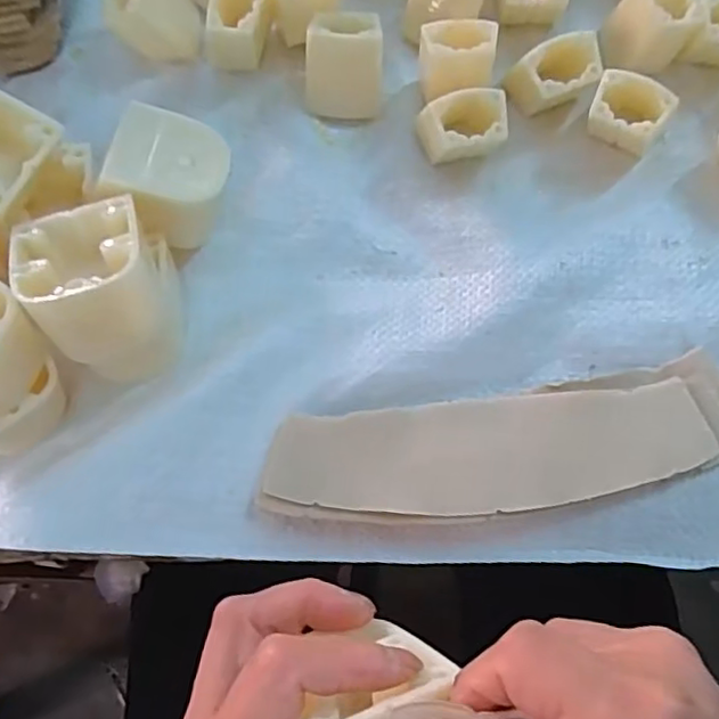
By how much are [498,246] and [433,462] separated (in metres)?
0.109

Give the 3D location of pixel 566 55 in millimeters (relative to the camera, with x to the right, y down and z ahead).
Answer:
(100, -146, 342)

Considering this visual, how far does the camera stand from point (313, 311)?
1.076 feet

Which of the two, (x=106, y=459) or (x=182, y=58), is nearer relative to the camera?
(x=106, y=459)

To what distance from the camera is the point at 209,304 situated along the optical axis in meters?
0.332

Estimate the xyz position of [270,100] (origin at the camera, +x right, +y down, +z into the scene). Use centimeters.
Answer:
(-4.7, -13.6, 37.6)

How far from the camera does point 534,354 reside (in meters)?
0.313

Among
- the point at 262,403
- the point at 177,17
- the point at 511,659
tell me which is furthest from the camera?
the point at 177,17

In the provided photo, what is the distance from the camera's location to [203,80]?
1.256 ft

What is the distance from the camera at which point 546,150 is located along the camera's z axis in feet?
1.154

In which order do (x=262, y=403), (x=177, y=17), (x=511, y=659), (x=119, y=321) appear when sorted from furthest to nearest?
1. (x=177, y=17)
2. (x=262, y=403)
3. (x=119, y=321)
4. (x=511, y=659)

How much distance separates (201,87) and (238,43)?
0.039 metres

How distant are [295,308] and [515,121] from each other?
0.492 feet

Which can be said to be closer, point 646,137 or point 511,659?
point 511,659

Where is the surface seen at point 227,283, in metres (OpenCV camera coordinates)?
(-0.063, -0.036, 0.337)

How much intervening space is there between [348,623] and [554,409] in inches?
5.01

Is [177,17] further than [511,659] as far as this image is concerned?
Yes

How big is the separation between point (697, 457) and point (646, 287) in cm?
8.1

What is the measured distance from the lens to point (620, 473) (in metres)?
0.284

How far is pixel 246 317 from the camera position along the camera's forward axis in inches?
12.96

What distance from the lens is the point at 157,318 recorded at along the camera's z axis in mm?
289

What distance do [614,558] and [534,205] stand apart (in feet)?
0.554

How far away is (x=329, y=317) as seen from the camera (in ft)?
1.069
